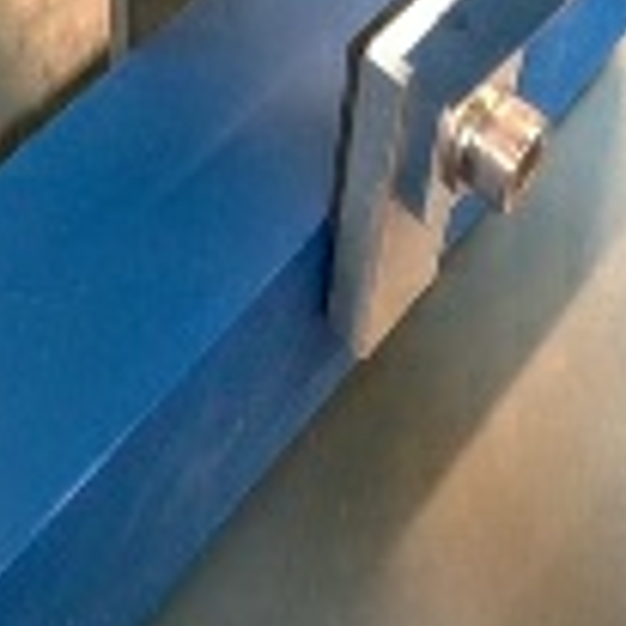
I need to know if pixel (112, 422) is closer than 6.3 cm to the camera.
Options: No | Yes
No
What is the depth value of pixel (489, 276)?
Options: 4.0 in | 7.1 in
7.1 in
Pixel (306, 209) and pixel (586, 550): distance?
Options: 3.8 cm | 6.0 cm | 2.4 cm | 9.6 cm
6.0 cm
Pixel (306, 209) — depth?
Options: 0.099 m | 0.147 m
0.147 m
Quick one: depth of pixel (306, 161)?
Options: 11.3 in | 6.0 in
6.0 in
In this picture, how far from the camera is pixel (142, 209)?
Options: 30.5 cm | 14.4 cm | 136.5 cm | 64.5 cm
14.4 cm
